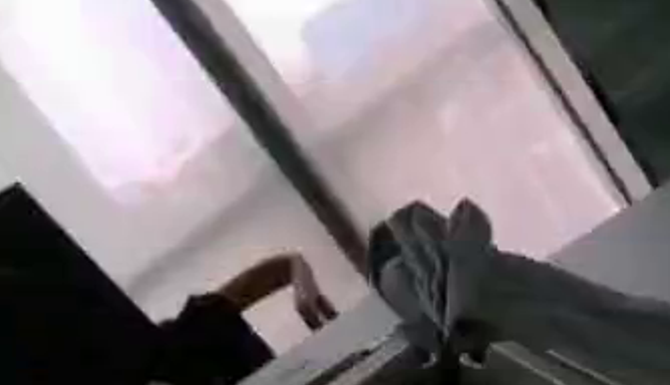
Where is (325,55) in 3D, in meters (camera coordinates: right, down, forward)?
(-0.021, -0.369, 1.776)

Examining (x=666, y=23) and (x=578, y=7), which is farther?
(x=578, y=7)

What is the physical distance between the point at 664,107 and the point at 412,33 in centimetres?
65.3

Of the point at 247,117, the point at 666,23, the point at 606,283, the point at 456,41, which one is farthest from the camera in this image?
the point at 247,117

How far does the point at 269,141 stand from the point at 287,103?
0.396 feet

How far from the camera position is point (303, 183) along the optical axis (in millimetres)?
1895

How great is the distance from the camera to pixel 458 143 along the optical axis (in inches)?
69.94

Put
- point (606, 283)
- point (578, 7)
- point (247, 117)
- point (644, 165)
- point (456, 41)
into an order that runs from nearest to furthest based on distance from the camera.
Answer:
point (606, 283) < point (644, 165) < point (578, 7) < point (456, 41) < point (247, 117)

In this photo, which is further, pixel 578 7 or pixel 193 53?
pixel 193 53

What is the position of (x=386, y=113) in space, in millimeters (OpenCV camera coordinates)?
(142, -216, 1794)

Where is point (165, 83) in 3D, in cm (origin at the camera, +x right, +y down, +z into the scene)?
(-46.9, -30.8, 190.0)

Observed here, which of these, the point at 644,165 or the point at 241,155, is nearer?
the point at 644,165

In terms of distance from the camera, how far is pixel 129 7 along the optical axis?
184.9 centimetres

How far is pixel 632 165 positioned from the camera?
106.0cm

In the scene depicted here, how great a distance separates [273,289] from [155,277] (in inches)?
17.76

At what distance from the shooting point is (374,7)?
170.6cm

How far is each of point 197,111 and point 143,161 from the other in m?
0.23

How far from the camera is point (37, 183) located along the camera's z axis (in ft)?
6.72

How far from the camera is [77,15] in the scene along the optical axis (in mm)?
1877

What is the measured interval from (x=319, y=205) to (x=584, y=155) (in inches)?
29.38

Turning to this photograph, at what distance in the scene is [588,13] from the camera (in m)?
1.43

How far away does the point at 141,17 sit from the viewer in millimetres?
1855

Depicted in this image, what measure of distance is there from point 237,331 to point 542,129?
971 mm
